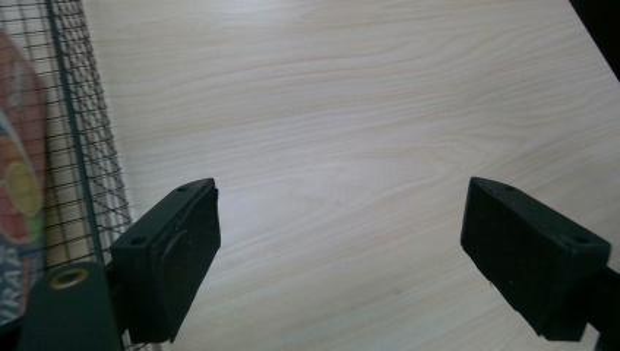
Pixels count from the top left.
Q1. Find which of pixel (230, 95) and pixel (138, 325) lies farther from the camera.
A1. pixel (230, 95)

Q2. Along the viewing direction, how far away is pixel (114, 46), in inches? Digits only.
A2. 10.2

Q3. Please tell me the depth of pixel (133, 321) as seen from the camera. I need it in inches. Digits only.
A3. 2.7

